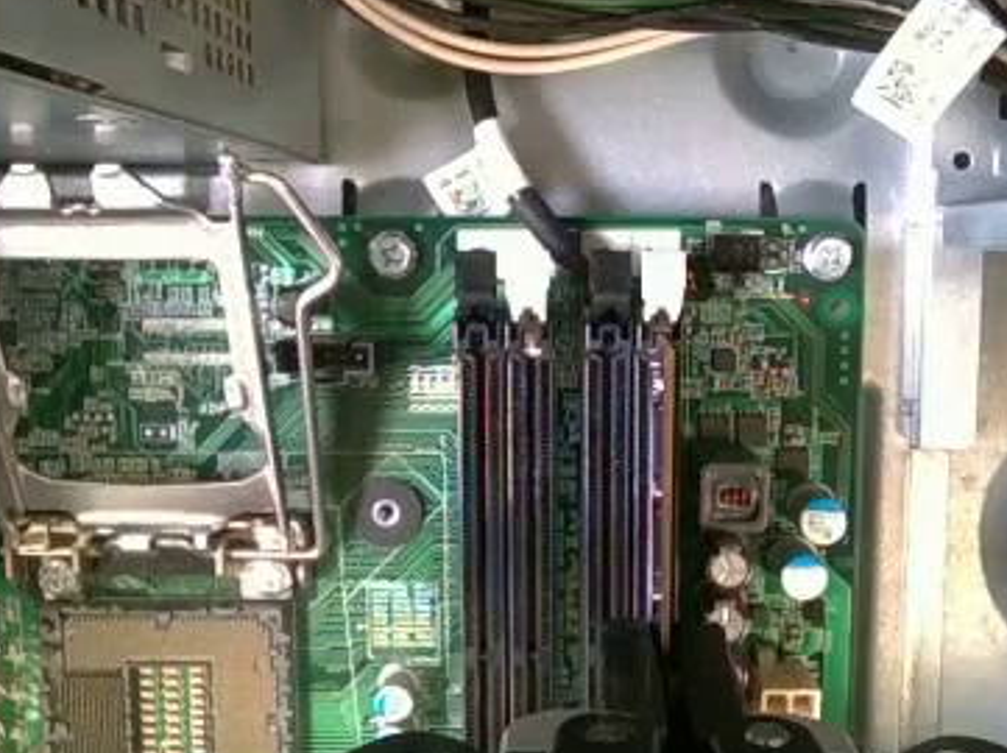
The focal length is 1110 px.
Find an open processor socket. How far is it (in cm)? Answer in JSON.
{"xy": [171, 709], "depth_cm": 19.0}
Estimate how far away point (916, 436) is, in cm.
19.4
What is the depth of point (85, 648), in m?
0.186
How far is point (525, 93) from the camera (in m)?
0.188
